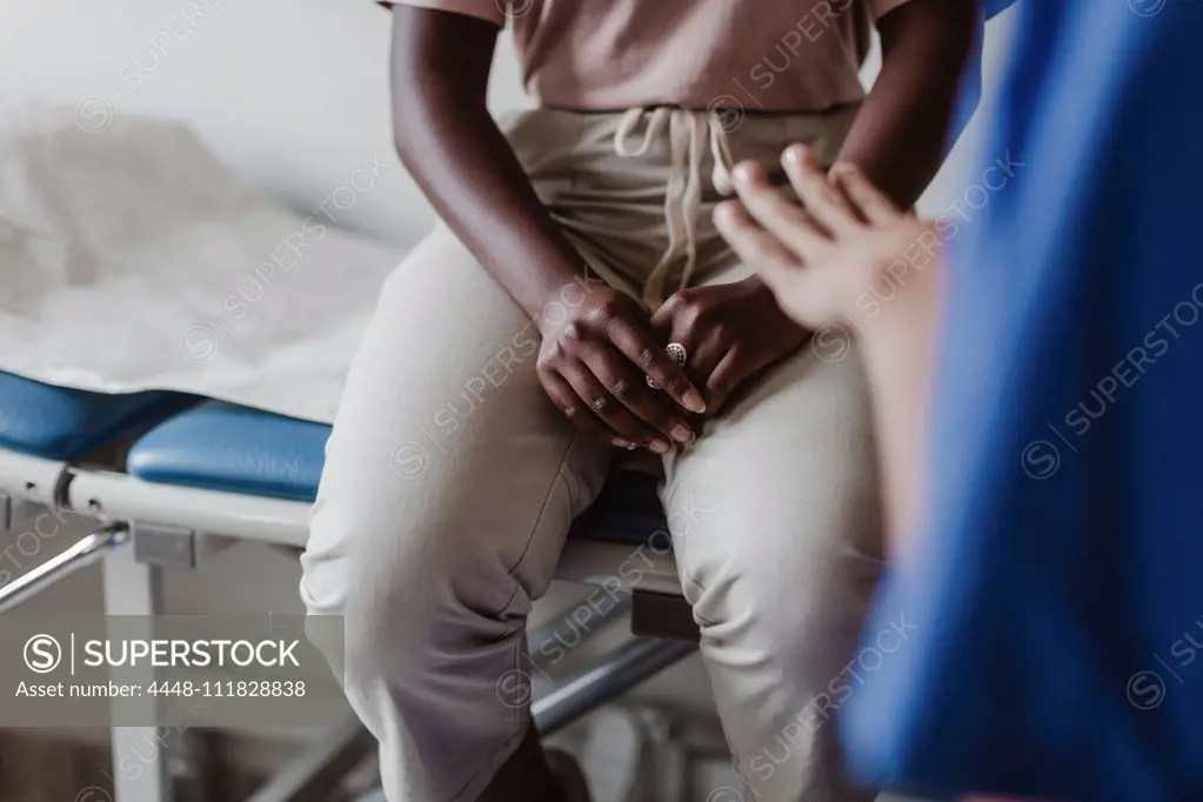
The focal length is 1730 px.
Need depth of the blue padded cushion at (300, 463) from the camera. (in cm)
152
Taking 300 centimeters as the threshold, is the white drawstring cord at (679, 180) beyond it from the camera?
nope
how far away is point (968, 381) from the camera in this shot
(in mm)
899
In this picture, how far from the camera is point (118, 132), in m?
2.00
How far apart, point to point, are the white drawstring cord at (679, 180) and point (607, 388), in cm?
24
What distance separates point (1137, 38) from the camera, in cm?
85
